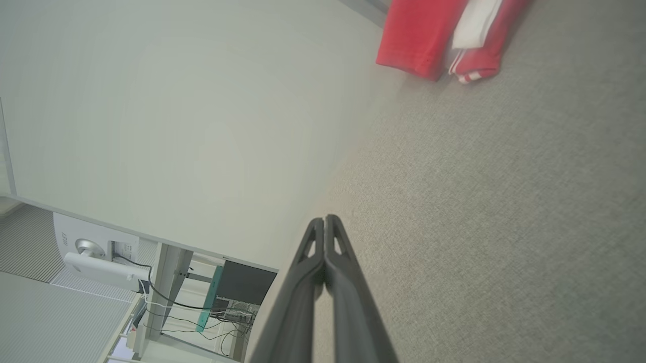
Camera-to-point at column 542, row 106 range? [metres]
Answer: 0.160 metres
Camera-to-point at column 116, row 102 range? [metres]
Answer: 0.687 metres
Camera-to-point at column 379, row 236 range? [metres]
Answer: 0.266 metres
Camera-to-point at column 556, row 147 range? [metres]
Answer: 0.145 metres
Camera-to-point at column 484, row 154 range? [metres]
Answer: 0.187 metres
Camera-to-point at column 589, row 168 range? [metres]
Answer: 0.128 metres
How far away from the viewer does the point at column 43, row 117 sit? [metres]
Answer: 0.673 metres
